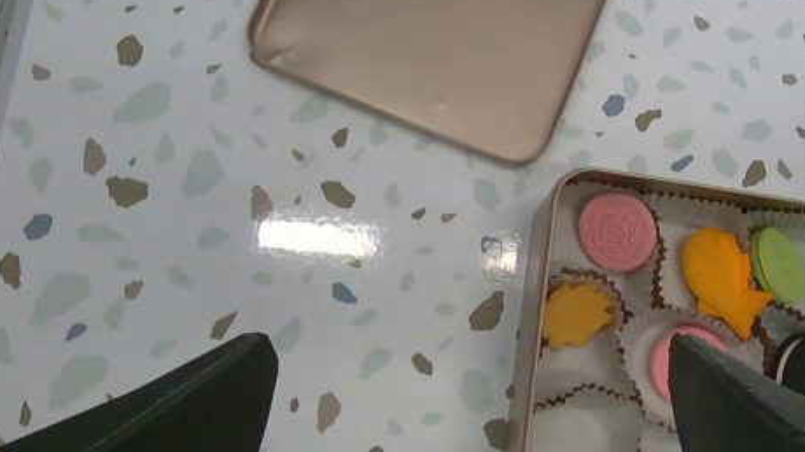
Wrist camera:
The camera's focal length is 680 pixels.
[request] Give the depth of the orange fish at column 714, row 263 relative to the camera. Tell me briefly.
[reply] 374mm.
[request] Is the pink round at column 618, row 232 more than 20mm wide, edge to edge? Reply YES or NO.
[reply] YES
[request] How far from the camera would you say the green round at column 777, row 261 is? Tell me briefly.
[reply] Its depth is about 375mm.
